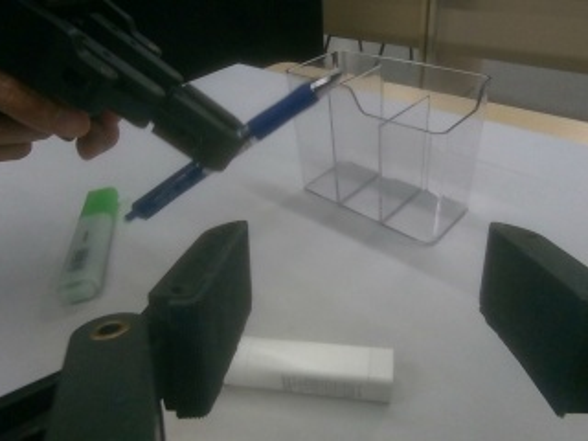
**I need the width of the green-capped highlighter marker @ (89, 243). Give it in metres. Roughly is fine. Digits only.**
0.03

